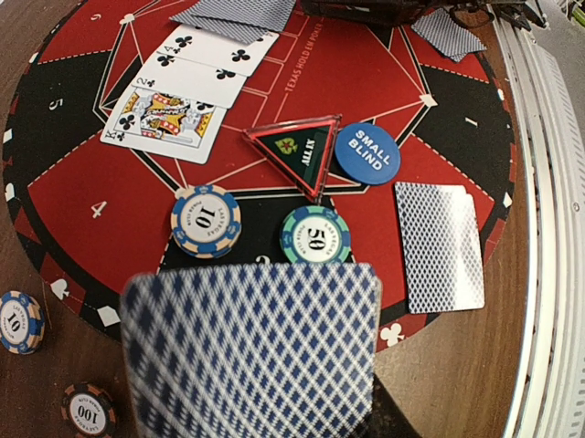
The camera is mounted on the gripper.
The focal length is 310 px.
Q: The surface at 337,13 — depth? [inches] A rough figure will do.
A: 9 in
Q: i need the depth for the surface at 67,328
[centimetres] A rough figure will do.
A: 15 cm
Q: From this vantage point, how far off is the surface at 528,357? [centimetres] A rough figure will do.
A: 19 cm
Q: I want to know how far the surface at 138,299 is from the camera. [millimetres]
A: 41 mm
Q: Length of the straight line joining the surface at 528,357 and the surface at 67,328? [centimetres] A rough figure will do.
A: 34 cm
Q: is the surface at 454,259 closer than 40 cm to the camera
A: yes
